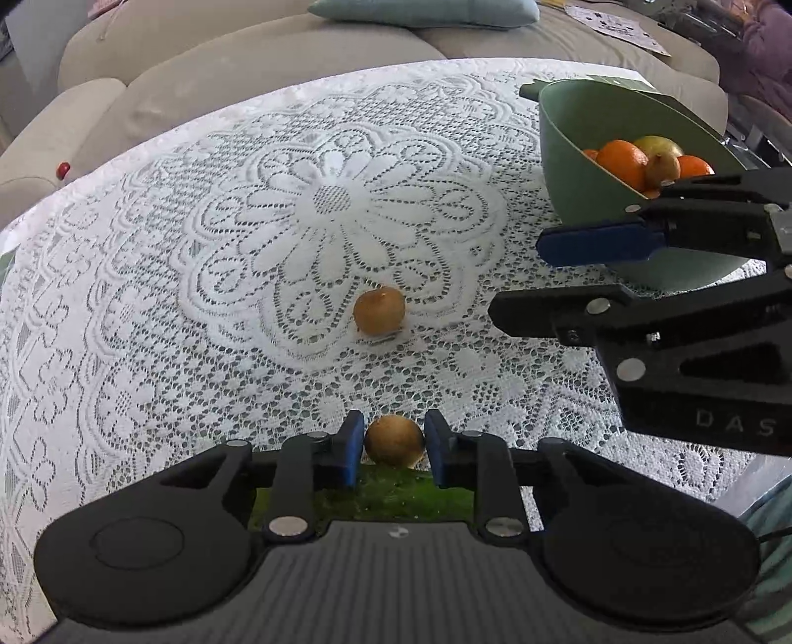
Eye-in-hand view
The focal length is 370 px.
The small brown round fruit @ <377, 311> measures 2.7 cm across.
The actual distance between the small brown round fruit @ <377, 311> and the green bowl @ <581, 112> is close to 23.7 cm.
